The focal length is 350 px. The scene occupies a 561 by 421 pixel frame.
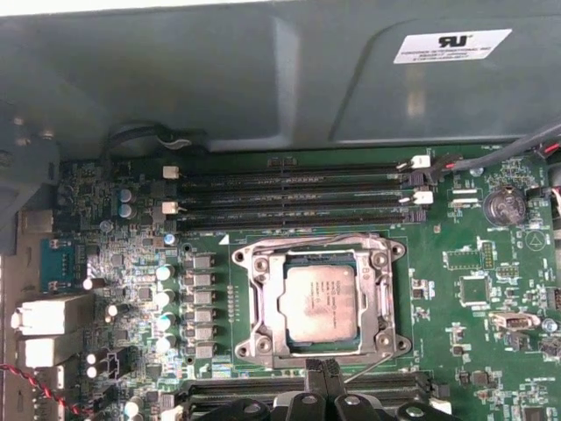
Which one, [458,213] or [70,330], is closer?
[70,330]

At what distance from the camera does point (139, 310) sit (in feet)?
0.677

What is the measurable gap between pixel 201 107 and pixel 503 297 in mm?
200

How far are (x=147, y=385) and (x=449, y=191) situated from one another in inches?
8.45

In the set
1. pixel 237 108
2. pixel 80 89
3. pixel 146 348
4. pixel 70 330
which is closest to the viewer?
pixel 80 89

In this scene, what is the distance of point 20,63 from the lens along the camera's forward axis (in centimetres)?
10.9

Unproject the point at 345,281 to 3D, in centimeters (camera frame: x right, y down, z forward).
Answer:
(3.7, 3.8, 19.8)

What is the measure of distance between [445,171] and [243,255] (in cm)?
12.4

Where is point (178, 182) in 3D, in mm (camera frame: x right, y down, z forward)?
(-60, -19, 201)

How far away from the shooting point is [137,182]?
21.2cm

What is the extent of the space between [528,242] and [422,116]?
0.110m

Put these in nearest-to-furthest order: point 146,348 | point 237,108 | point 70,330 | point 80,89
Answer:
point 80,89, point 237,108, point 70,330, point 146,348

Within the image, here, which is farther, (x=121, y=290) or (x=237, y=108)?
(x=121, y=290)

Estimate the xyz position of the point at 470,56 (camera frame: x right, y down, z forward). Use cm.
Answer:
(6.1, -5.1, 11.1)

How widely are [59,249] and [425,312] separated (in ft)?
0.728

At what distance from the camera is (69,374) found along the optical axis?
0.195 m

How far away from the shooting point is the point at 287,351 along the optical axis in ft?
0.644

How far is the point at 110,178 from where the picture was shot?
21.3 cm

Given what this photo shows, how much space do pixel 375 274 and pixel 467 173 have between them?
0.085 metres

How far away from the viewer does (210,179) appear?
21.0 cm

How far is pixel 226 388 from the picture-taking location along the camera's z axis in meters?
0.198

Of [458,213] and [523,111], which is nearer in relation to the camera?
[523,111]

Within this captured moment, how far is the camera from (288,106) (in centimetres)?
15.2
